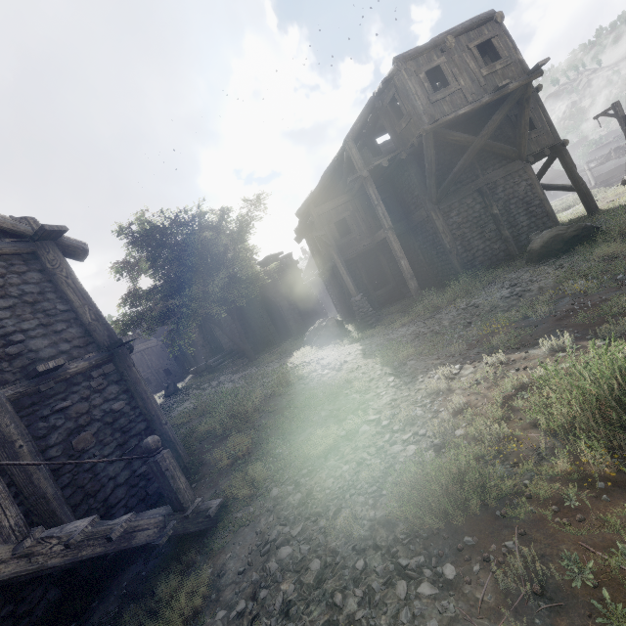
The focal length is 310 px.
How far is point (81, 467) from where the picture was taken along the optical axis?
598cm

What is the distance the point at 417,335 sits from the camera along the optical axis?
1035cm

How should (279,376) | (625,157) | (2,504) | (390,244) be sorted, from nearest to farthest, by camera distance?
(2,504), (279,376), (390,244), (625,157)

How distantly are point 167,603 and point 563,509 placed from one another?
478cm

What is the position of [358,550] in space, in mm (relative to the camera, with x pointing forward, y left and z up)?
(3549, -516, -2689)

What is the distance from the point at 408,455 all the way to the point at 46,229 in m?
8.47

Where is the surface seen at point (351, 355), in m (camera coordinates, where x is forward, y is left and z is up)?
(11.00, -1.36, -1.50)

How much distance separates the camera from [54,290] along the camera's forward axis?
23.0ft

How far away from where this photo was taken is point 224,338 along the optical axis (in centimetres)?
2736

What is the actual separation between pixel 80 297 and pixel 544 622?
29.4 feet

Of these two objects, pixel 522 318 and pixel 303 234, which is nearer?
pixel 522 318

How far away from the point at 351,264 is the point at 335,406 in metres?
12.8

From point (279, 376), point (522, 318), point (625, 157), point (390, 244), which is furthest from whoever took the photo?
point (625, 157)

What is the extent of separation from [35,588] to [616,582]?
7.36m

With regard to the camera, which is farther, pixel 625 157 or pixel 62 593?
pixel 625 157

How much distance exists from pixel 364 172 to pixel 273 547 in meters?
14.1

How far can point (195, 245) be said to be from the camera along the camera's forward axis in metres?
17.4

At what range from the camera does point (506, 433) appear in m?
4.11

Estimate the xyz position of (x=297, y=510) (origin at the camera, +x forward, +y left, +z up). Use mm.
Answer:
(4742, 230, -2986)

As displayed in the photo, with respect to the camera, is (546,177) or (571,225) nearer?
(571,225)

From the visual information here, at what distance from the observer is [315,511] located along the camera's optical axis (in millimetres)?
4527

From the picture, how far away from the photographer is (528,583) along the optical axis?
2402mm

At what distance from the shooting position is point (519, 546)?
2.70 metres
